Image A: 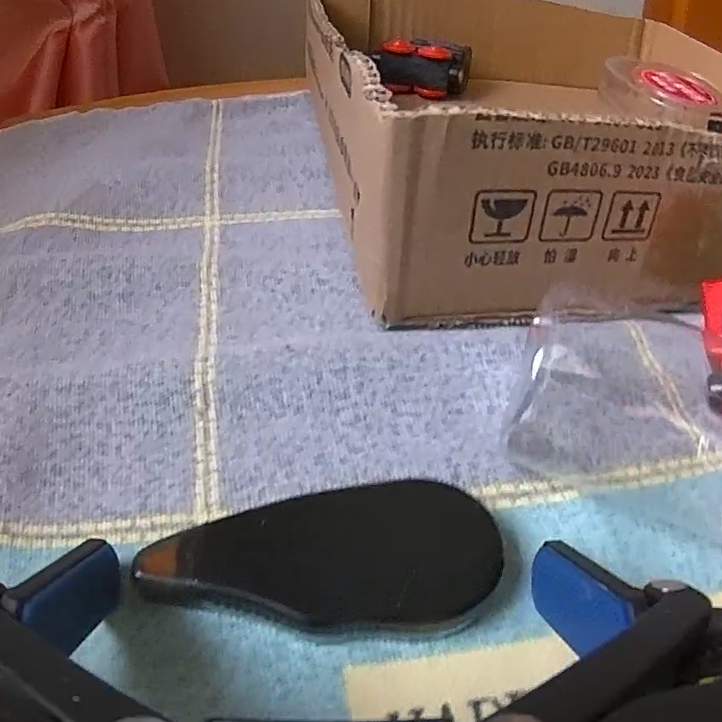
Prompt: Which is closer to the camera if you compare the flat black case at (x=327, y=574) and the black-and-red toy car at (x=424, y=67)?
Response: the flat black case

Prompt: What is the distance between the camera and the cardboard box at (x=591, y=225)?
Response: 190mm

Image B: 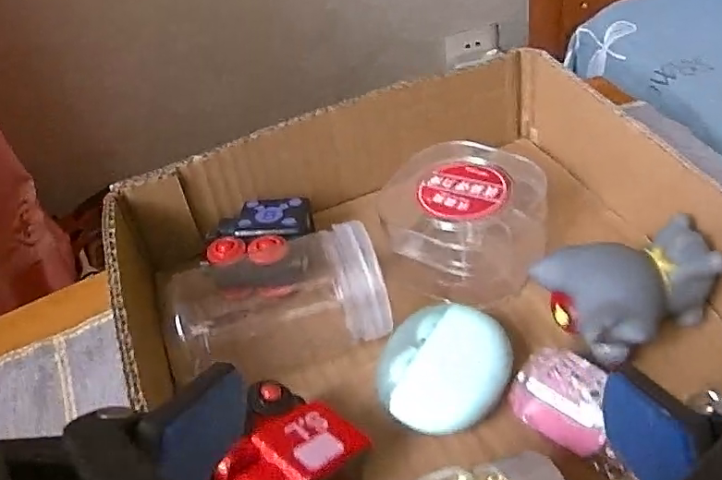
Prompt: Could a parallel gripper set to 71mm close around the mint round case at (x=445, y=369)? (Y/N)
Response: Y

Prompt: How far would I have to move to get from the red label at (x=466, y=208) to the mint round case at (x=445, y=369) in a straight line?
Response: 83mm

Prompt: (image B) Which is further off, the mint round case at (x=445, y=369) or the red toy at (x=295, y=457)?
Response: the mint round case

